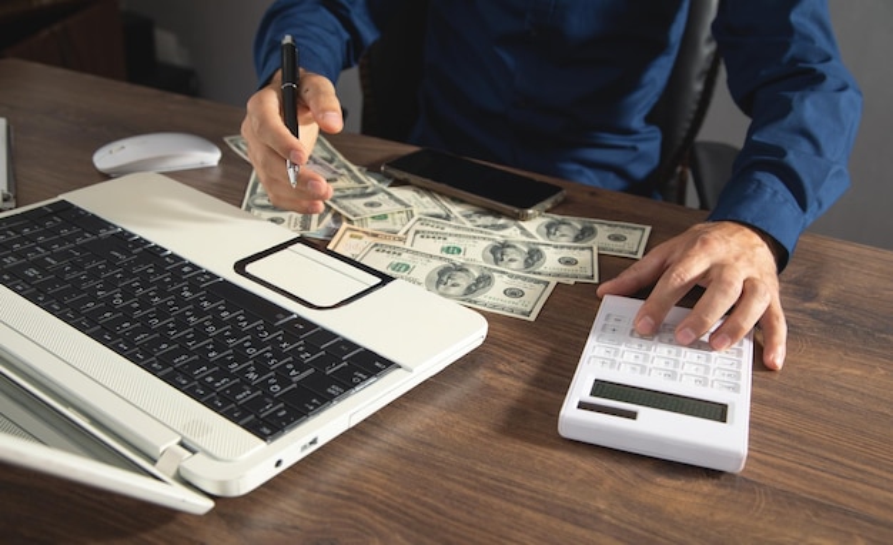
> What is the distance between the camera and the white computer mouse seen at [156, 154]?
114 centimetres
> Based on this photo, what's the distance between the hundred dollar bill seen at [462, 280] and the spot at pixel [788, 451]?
27 centimetres
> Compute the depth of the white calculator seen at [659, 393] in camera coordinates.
88 centimetres
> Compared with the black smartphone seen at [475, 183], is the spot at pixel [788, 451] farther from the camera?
No
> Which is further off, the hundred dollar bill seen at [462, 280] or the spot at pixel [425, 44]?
The spot at pixel [425, 44]
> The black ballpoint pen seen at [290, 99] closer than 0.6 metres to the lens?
No
